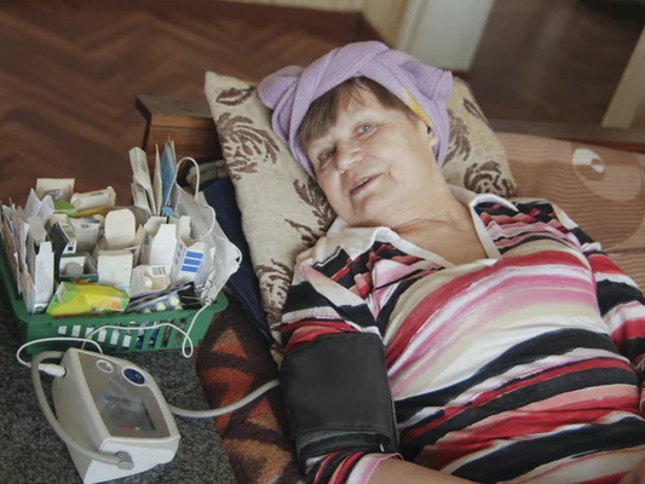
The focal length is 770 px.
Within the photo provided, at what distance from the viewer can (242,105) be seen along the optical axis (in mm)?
1539

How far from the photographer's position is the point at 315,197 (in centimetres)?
153

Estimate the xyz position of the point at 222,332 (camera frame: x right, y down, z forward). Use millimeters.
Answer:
(-175, 157, 1331)

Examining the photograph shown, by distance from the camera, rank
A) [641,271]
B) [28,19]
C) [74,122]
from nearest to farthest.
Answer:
[641,271], [74,122], [28,19]

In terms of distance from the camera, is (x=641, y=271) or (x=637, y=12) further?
(x=637, y=12)

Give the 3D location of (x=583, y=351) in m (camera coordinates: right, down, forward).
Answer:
(0.42, 0.18, 1.24)

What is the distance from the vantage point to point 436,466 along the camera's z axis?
3.84 ft

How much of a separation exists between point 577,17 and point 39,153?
413 centimetres

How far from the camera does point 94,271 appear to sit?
1.10 metres

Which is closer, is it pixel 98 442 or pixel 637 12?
pixel 98 442

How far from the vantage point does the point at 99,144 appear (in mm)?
2581

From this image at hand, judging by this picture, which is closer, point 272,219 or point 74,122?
point 272,219

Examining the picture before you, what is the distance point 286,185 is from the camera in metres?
1.51

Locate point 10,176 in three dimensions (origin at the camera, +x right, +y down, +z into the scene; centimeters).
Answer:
(-96, -20, 234)

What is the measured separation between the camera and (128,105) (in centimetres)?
283

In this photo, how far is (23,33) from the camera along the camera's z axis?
10.4ft

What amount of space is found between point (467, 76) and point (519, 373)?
2.98 m

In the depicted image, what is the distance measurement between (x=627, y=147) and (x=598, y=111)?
190 centimetres

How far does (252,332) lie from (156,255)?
281mm

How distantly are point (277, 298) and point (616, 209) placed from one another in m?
1.03

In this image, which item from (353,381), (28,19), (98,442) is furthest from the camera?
(28,19)

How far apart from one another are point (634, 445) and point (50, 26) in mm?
2937

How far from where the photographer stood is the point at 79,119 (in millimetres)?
2687
